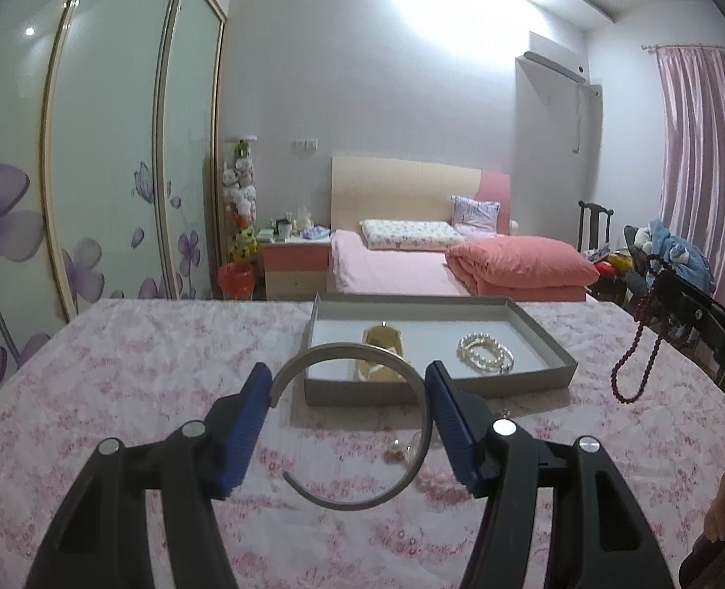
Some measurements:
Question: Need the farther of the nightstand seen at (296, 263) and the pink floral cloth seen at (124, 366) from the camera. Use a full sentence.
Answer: Depth comparison of the nightstand seen at (296, 263) and the pink floral cloth seen at (124, 366): the farther is the nightstand.

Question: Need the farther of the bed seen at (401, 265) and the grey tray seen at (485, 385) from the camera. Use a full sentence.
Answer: Depth comparison of the bed seen at (401, 265) and the grey tray seen at (485, 385): the farther is the bed.

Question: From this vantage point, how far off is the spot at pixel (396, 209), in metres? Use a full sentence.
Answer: The distance between the lens and the spot at pixel (396, 209) is 2.225 metres.

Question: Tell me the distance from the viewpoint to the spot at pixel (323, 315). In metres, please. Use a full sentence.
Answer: The depth of the spot at pixel (323, 315) is 0.457 metres.

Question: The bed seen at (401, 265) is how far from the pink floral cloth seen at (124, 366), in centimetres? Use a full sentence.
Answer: The real-world distance between the pink floral cloth seen at (124, 366) and the bed seen at (401, 265) is approximately 146.7 centimetres.

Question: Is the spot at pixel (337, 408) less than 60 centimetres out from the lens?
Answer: Yes

